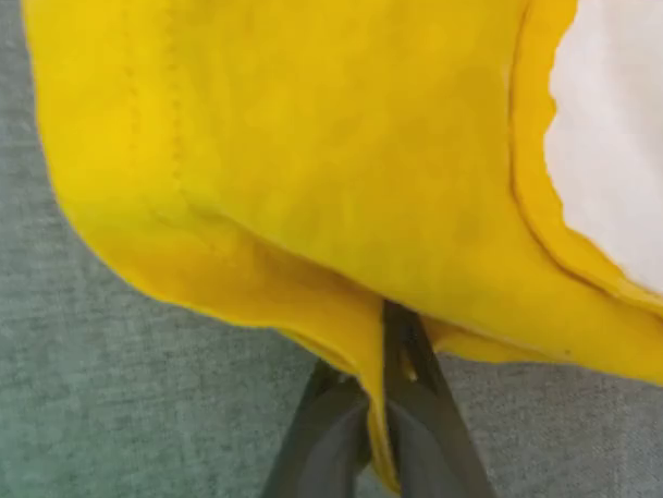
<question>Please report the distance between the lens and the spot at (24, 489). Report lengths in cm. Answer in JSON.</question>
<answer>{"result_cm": 8.4}</answer>
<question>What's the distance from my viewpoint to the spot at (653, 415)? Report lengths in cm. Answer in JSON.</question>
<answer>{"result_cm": 12.7}</answer>
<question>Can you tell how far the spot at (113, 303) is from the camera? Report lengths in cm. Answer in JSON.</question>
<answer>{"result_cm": 8.8}</answer>
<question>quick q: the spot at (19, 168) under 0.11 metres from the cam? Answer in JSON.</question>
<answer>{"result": true}</answer>
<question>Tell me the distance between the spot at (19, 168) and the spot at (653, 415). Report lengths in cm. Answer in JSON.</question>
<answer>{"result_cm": 14.3}</answer>
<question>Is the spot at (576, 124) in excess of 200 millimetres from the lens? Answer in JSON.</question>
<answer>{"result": false}</answer>
